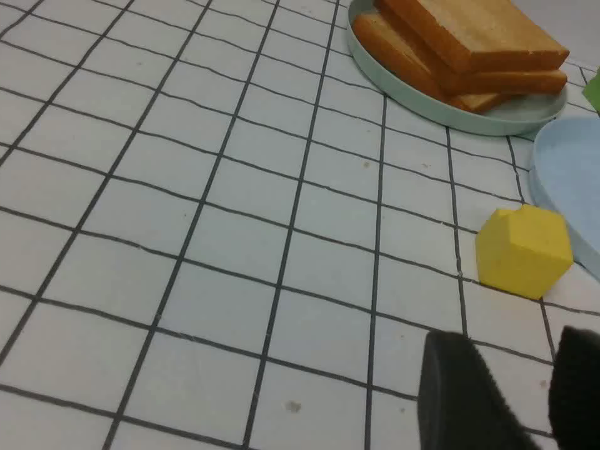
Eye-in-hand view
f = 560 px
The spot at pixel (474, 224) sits 0.339 m from the camera.
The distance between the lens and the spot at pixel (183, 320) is 0.241 m.
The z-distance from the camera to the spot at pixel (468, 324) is 0.284 m.
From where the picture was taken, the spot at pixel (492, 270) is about 0.299 m away.
